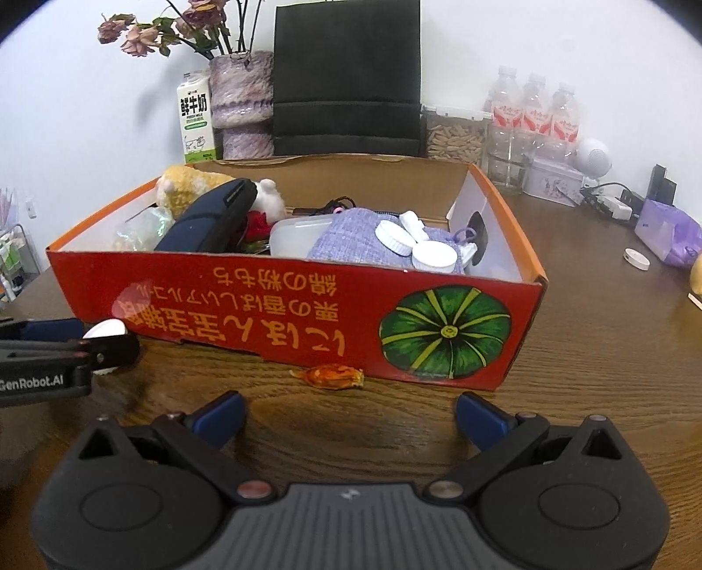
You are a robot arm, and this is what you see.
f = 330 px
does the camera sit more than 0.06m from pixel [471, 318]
Yes.
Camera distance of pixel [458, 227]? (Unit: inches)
11.2in.
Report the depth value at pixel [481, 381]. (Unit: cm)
16.0cm.
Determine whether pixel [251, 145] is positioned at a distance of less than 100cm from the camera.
Yes.
